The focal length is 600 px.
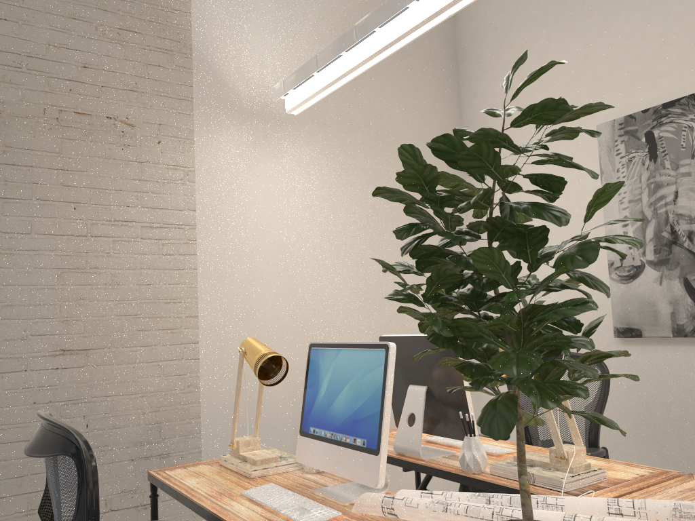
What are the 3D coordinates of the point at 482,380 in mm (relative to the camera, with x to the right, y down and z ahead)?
(232, 189, 1029)

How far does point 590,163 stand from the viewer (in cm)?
344

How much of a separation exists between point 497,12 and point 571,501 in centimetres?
345

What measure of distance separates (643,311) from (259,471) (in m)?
2.14

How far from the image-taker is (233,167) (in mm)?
3291

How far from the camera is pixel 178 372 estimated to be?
301 cm

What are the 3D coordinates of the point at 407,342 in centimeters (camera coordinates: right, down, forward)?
(25, 30, 250)

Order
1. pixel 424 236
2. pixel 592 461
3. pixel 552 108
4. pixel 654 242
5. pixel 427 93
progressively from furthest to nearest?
pixel 427 93, pixel 654 242, pixel 592 461, pixel 424 236, pixel 552 108

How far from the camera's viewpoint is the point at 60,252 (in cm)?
277

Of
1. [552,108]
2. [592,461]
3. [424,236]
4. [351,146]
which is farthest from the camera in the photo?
[351,146]

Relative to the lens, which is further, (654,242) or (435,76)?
(435,76)

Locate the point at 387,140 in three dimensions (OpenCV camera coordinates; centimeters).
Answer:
(26, -84, 392)

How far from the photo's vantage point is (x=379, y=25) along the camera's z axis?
2359 millimetres

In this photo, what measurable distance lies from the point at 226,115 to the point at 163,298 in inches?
41.9

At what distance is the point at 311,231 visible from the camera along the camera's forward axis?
11.6 feet

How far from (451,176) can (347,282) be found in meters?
2.35

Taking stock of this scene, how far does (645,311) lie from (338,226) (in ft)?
5.72

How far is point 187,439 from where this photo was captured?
3006mm

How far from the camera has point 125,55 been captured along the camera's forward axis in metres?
3.02

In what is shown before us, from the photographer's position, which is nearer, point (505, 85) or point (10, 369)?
point (505, 85)

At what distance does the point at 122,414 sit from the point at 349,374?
4.78ft

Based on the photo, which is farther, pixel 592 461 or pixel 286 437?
pixel 286 437

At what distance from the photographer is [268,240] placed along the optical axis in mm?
3363
